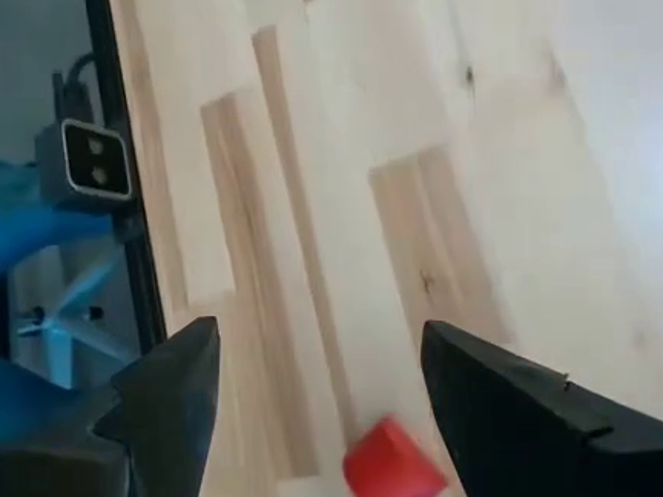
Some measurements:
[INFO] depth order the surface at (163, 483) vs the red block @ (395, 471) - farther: The red block @ (395, 471)
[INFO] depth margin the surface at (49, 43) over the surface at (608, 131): 1388 millimeters
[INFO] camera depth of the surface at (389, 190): 240 millimeters
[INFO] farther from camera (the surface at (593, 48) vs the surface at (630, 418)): The surface at (593, 48)
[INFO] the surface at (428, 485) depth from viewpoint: 208 millimeters
